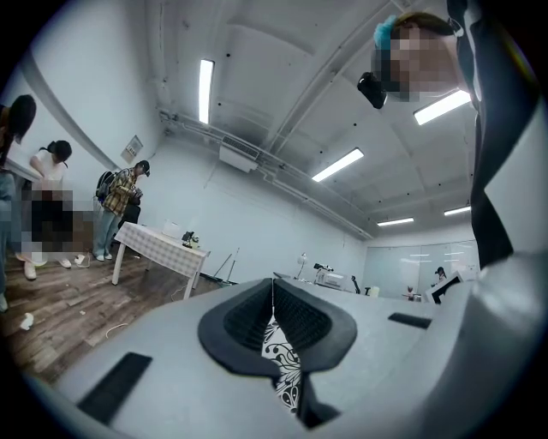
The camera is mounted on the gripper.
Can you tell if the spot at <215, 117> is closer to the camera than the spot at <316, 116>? no
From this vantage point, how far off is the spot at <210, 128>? 2.62 m
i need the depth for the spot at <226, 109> 2.27 m
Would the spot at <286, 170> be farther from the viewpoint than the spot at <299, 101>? yes
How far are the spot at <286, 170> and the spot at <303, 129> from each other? 1.17 m
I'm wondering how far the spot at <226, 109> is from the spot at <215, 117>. 0.44 m
